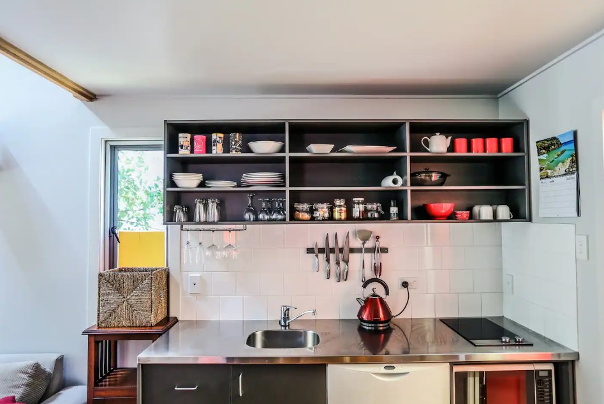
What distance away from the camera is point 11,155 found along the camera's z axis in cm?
247

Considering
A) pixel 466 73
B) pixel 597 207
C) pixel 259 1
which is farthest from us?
pixel 466 73

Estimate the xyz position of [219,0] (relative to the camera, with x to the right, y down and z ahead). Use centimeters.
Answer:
(-30, -73, 138)

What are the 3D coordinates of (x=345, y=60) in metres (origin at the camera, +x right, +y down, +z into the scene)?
(0.22, -0.71, 1.91)

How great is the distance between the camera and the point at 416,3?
1402mm

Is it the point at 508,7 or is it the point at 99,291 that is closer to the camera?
the point at 508,7

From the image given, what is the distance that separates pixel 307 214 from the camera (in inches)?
88.6

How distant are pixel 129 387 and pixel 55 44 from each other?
1804 mm

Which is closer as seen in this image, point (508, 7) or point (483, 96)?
point (508, 7)

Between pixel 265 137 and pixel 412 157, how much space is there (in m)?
0.96

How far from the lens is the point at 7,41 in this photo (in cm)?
172

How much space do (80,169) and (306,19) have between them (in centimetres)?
182

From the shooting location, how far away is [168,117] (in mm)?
2486

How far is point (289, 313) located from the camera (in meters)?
2.44

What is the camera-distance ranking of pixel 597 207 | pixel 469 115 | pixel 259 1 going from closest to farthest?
pixel 259 1 → pixel 597 207 → pixel 469 115

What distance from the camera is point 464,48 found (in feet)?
5.89

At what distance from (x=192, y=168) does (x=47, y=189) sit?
37.1 inches

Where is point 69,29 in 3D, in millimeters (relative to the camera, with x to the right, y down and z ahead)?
(-981, -726, 1605)

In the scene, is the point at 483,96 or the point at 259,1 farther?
the point at 483,96

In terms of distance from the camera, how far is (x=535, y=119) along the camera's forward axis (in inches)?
83.9

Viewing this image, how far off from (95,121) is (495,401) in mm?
2809

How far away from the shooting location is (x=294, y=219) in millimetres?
2270

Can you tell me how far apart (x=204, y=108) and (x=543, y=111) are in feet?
6.54
